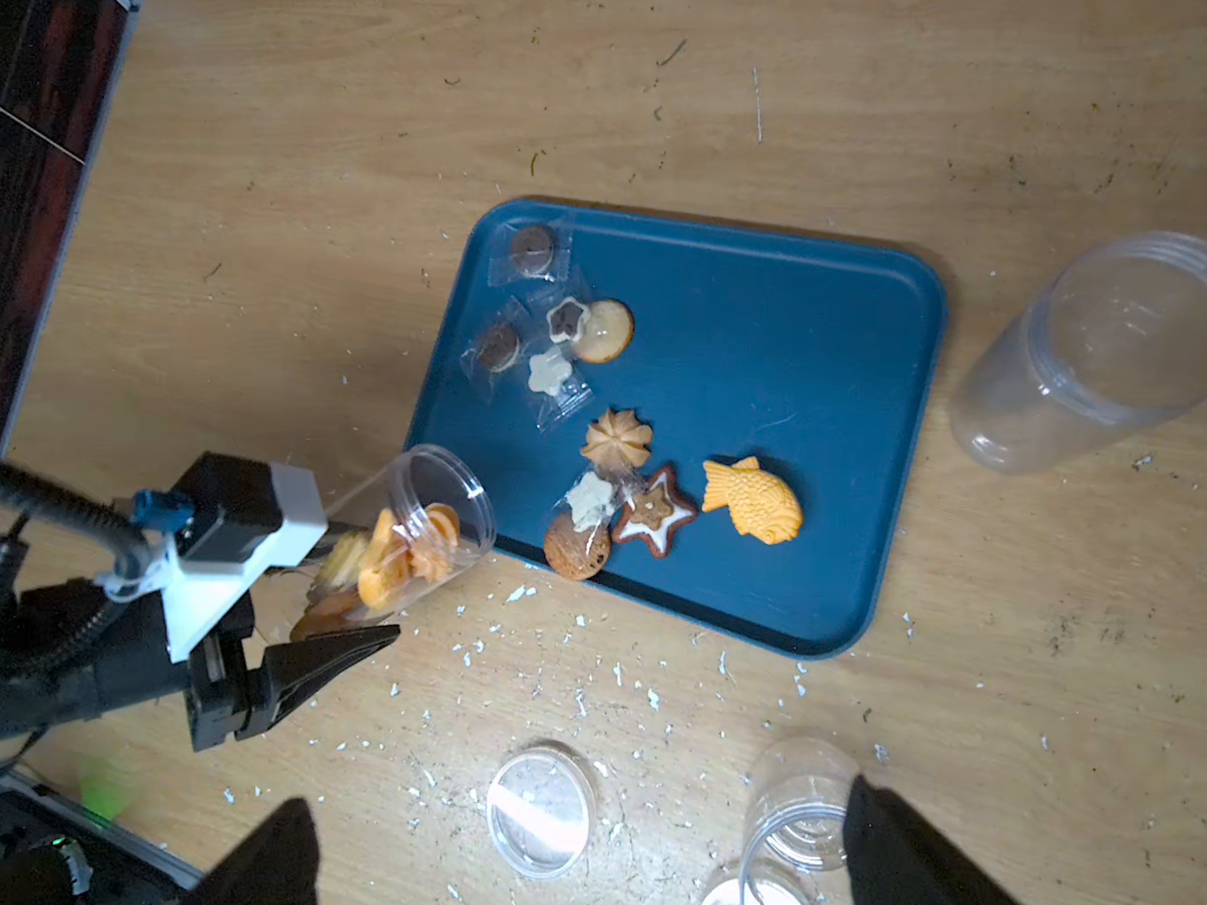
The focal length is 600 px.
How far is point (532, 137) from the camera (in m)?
0.434
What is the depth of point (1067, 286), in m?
0.214
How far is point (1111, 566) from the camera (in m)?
0.294
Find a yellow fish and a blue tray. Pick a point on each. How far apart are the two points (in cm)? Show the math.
Yellow fish: at (763, 505), depth: about 32.9 cm
Blue tray: at (781, 357), depth: about 35.4 cm
Offset across the image: about 8.3 cm
Depth offset = 35.4 - 32.9 = 2.5 cm
Distance = sqrt(offset across the image^2 + depth offset^2) = sqrt(8.3^2 + 2.5^2) = 8.7 cm
